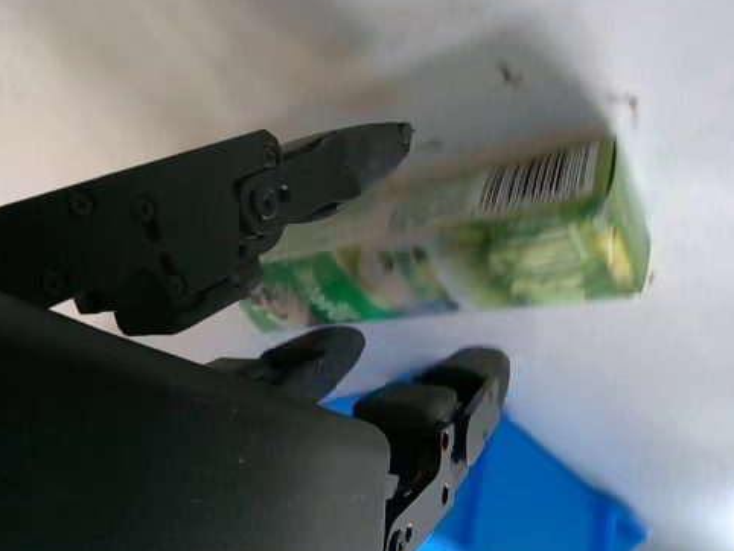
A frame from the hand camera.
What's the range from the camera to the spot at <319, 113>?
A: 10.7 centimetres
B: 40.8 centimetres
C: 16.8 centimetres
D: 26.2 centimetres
C
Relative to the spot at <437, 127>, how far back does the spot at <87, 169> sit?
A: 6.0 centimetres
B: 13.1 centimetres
A
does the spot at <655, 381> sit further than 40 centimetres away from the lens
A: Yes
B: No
B
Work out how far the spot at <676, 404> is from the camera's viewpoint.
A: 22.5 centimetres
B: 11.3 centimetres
A
